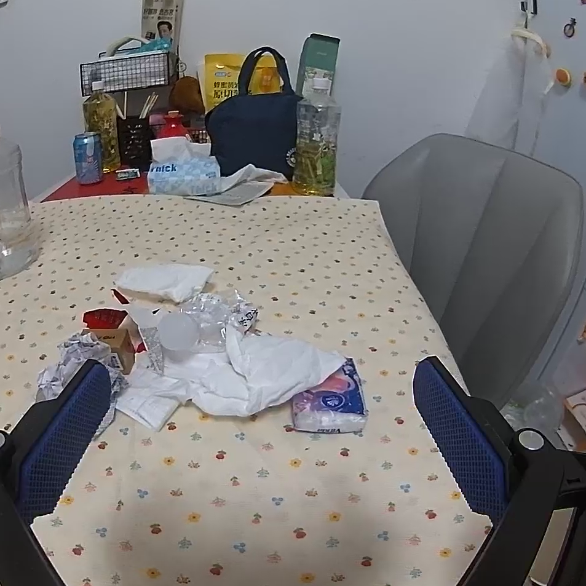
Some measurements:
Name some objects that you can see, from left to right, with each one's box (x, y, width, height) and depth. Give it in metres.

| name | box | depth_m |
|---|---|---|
| blue drink can | [73, 132, 30, 52] | 0.746 |
| clear plastic bottle | [83, 80, 38, 93] | 0.808 |
| small brown box | [90, 328, 45, 46] | 0.298 |
| crumpled white tissue | [116, 264, 98, 39] | 0.402 |
| crumpled white tissue | [116, 354, 76, 77] | 0.269 |
| crumpled white tissue | [129, 327, 216, 90] | 0.273 |
| blue pink tissue pack | [148, 157, 73, 39] | 0.683 |
| navy blue tote bag | [205, 47, 96, 133] | 0.761 |
| crumpled white tissue | [219, 164, 68, 28] | 0.765 |
| blue pink tissue pack | [291, 358, 76, 76] | 0.265 |
| clear plastic bottle | [293, 77, 48, 119] | 0.671 |
| gray chair | [363, 134, 220, 272] | 0.612 |

